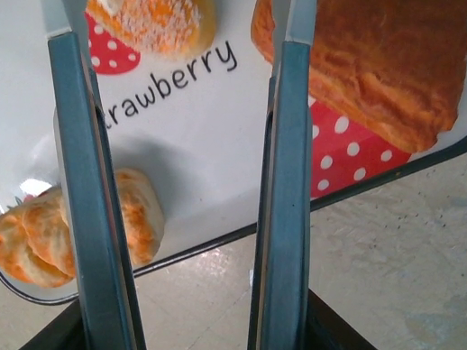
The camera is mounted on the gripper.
Camera depth of the strawberry tray @ <201, 140> relative to the croissant @ <380, 41>: farther.
If the strawberry tray @ <201, 140> were picked up and set down at the croissant @ <380, 41>, it would have traveled across the image to the right.
Toward the croissant @ <380, 41>, the strawberry tray @ <201, 140> must move in the image in this vertical direction: up.
